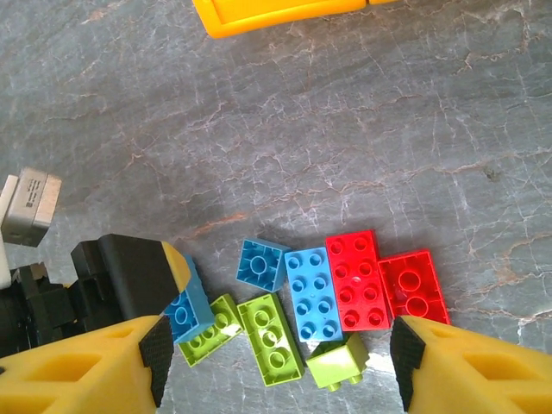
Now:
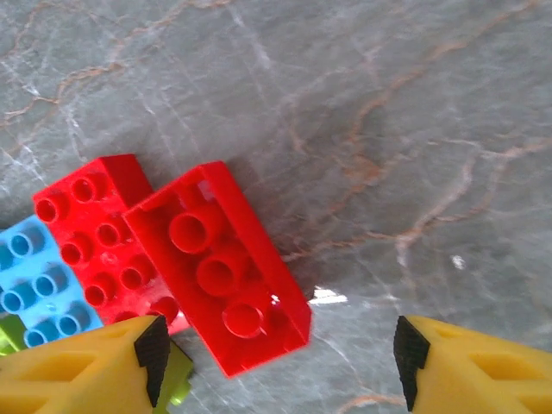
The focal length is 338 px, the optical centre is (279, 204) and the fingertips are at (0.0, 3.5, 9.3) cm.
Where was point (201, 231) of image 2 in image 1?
[416, 282]
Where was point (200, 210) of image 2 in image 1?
[418, 271]
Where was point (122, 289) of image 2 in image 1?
[359, 298]
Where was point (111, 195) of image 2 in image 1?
[370, 250]
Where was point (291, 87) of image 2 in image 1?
[475, 222]
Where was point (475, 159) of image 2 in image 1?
out of view
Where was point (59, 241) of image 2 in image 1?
[334, 264]
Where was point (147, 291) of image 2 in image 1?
[371, 303]
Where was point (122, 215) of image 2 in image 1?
[374, 261]
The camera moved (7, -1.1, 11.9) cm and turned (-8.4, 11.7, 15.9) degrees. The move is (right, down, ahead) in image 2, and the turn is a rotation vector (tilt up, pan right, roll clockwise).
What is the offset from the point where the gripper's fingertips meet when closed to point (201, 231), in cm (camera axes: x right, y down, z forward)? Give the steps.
In image 1: (416, 282)
Lens distortion: small
With the camera's turn undone = (416, 282) rotated by (8.4, -11.7, -15.9) degrees = (348, 200)
Shift in x = 348 - 201 = 147 px
Pixels from centre = 348 - 279 = 69 px
Depth = (focal length · move right - pixels from centre · move ahead) / shift = (338 · 7 - 69 · 11.9) / 147 = (2366 - 821.1) / 147 = 1544.9 / 147 = 10.5 cm
Right of the camera = (x - centre x) · depth / focal length = (201 - 279) · 10.5 / 338 = -2.4 cm
Down from the camera = (y - centre y) · depth / focal length = (231 - 204) · 10.5 / 338 = 0.8 cm
From the fingertips = (right, down, depth) - fingertips = (-2.4, 0.8, 10.5) - (0.0, 3.5, 9.3) = (-2.4, -2.7, 1.2) cm
If I closed now, would that point be between the fingertips? no
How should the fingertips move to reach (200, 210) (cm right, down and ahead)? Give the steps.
In image 1: (418, 271)
Lens distortion: small
With the camera's turn undone = (418, 271) rotated by (8.4, -11.7, -15.9) degrees = (348, 190)
Shift in x = 348 - 200 = 148 px
Pixels from centre = 348 - 279 = 69 px
Depth = (focal length · move right - pixels from centre · move ahead) / shift = (338 · 7 - 69 · 11.9) / 148 = (2366 - 821.1) / 148 = 1544.9 / 148 = 10.4 cm
Right of the camera = (x - centre x) · depth / focal length = (200 - 279) · 10.4 / 338 = -2.4 cm
Down from the camera = (y - centre y) · depth / focal length = (210 - 204) · 10.4 / 338 = 0.2 cm
From the fingertips = (right, down, depth) - fingertips = (-2.4, 0.2, 10.4) - (0.0, 3.5, 9.3) = (-2.4, -3.3, 1.1) cm
If I closed now, would that point be between the fingertips? no
